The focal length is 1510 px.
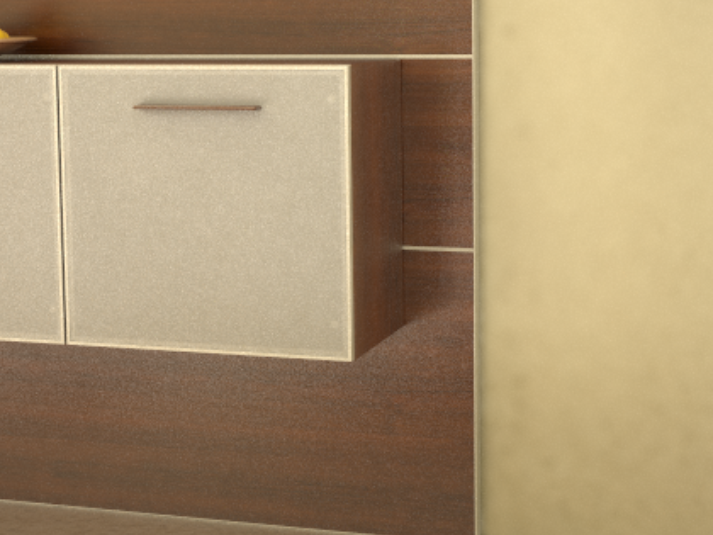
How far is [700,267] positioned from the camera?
9.99 feet

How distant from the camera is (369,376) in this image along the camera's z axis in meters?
3.27

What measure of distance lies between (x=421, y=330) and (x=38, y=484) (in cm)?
102

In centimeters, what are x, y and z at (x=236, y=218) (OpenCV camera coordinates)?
(-23, -10, 293)

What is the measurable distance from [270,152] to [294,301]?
0.96 ft

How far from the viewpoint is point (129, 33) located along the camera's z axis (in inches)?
131

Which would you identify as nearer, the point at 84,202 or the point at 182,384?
the point at 84,202

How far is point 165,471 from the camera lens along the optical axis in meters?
3.47

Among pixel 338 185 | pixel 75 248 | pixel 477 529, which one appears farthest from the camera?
pixel 477 529

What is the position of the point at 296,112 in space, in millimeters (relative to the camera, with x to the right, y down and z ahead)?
(-115, -295, 2860)

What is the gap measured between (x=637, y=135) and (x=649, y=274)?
288 mm

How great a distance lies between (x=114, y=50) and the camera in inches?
131

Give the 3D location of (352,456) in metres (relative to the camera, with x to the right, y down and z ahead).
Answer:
(-0.01, 0.41, 3.32)

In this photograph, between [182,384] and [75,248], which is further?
[182,384]

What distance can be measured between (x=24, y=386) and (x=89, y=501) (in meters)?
0.31

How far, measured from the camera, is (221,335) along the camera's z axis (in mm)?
2985

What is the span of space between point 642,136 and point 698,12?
27 centimetres

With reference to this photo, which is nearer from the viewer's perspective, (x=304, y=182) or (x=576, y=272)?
(x=304, y=182)

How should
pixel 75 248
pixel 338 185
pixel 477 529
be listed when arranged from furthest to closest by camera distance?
1. pixel 477 529
2. pixel 75 248
3. pixel 338 185

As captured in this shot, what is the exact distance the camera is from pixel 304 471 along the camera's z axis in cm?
336

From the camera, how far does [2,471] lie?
3606 millimetres

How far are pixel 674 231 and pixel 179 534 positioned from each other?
127 cm

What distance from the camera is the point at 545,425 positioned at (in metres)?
3.21
